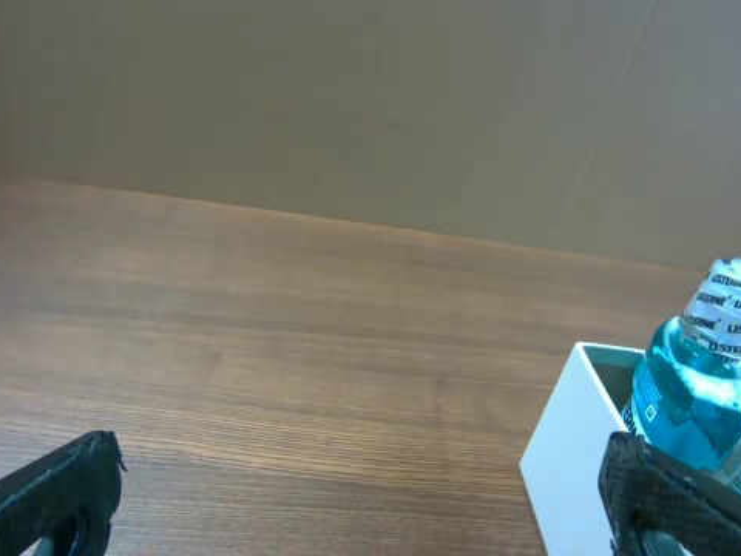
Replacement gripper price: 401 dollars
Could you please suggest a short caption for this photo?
Blue mouthwash by the gripper

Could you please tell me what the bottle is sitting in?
An open white box

Compared with the jaws, is the bottle @ [710, 379] on the left or the right? Answer in a sentence.
To grasp the bottle @ [710, 379], the jaws have to slide right.

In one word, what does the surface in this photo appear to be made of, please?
Wood

How far ahead of your fingertips is the bottle @ [710, 379], counting only the way the gripper faces (millimeters)? Answer in a sentence.
Along where the gripper points, the separation between its tips and the bottle @ [710, 379] is 93 mm.

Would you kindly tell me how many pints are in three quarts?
There are six pints in three quarts.

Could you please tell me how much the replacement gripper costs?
The replacement gripper costs 401 dollars.

